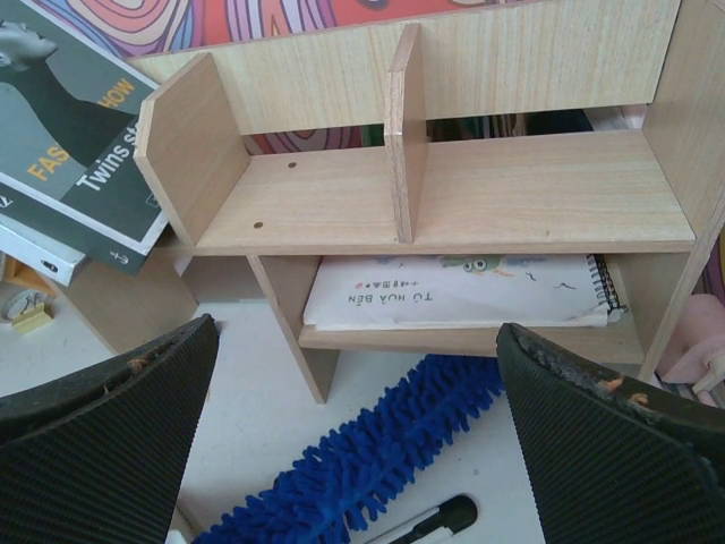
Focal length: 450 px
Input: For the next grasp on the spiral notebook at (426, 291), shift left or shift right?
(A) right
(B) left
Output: A
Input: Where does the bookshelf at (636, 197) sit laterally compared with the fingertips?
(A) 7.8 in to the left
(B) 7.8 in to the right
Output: B
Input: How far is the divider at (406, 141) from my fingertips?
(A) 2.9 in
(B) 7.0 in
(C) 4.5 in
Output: B
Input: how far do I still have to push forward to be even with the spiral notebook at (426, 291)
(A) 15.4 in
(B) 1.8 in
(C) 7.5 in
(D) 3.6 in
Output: C
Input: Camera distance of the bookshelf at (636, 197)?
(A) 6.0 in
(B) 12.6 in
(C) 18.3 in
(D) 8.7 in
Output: B
